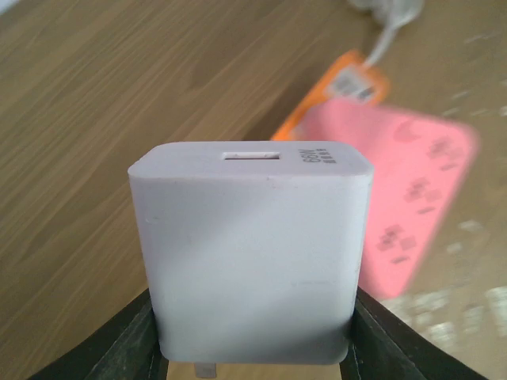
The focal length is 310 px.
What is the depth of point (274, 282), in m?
0.069
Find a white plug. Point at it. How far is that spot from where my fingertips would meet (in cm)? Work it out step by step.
Where the fingertips would meet: pixel (254, 304), depth ≈ 9.5 cm
White plug: pixel (250, 226), depth ≈ 6.5 cm
Forward = object depth − fingertip depth = 6.5 − 9.5 = -3.0 cm
Right of the fingertips ≈ -0.1 cm
Down from the fingertips ≈ -2.7 cm
Total distance = √(forward² + right² + down²) = √((-3.0)² + (-0.1)² + (-2.7)²) = 4.0 cm
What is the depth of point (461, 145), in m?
0.234
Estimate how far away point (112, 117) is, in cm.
27.6
